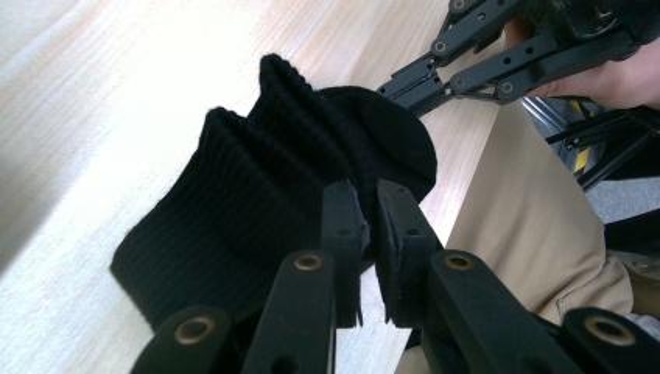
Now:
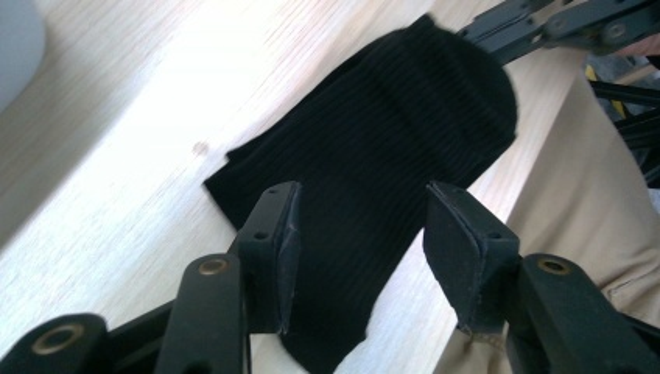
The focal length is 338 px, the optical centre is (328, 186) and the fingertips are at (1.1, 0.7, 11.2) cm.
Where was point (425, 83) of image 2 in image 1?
[352, 138]
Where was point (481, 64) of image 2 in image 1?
[399, 118]
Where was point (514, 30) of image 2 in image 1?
[425, 87]
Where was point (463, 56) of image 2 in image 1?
[381, 112]
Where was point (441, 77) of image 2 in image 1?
[363, 131]
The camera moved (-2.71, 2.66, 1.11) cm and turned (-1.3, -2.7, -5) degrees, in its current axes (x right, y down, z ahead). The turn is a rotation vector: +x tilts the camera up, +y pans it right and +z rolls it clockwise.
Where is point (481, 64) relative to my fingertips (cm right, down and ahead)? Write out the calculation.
Match in image 1: (399, 118)
Lens distortion: small
Corrected for the turn = (399, 118) rotated by (1.3, 2.7, 5) degrees = (422, 116)
Parallax in x = 422 − 481 = -59 px
Pixels from centre = 422 − 328 = 94 px
Depth = (focal length × move right − pixels from centre × move ahead) / parallax = (338 × (-2.71) − 94 × 1.11) / (-59) = (-915.98 − 104.34) / (-59) = -1020.32 / (-59) = 17.3 cm
Right of the camera = (x − centre x) × depth / focal length = (481 − 328) × 17.3 / 338 = 7.8 cm
Down from the camera = (y − centre y) × depth / focal length = (64 − 186) × 17.3 / 338 = -6.2 cm
From the fingertips = (right, down, depth) − fingertips = (7.8, -6.2, 17.3) − (1.1, 0.7, 11.2) = (6.7, -6.9, 6.1) cm
Between the fingers? no
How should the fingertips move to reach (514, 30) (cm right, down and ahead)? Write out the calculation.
Match in image 1: (425, 87)
Lens distortion: small
Corrected for the turn = (425, 87) rotated by (1.3, 2.7, 5) degrees = (452, 87)
Parallax in x = 452 − 514 = -62 px
Pixels from centre = 452 − 328 = 124 px
Depth = (focal length × move right − pixels from centre × move ahead) / parallax = (338 × (-2.71) − 124 × 1.11) / (-62) = (-915.98 − 137.64) / (-62) = -1053.62 / (-62) = 17.0 cm
Right of the camera = (x − centre x) × depth / focal length = (514 − 328) × 17.0 / 338 = 9.4 cm
Down from the camera = (y − centre y) × depth / focal length = (30 − 186) × 17.0 / 338 = -7.8 cm
From the fingertips = (right, down, depth) − fingertips = (9.4, -7.8, 17.0) − (1.1, 0.7, 11.2) = (8.3, -8.5, 5.8) cm
Between the fingers? no
